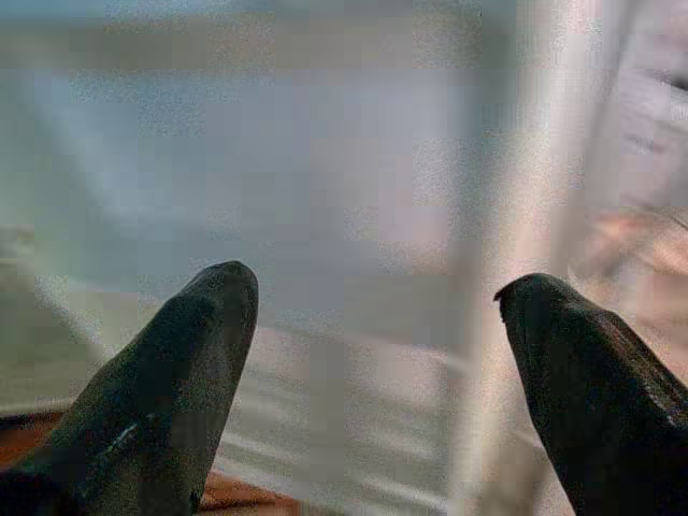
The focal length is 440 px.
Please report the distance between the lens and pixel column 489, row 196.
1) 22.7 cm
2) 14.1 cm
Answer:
1) 22.7 cm
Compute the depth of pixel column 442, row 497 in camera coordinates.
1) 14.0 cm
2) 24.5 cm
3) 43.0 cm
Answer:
3) 43.0 cm
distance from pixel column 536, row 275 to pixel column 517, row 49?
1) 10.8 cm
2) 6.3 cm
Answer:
1) 10.8 cm
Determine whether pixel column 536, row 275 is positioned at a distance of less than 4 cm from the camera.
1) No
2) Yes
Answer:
1) No
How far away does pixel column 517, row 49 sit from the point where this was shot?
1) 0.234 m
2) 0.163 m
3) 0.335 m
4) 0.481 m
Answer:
2) 0.163 m
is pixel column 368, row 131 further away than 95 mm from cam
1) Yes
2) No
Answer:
1) Yes
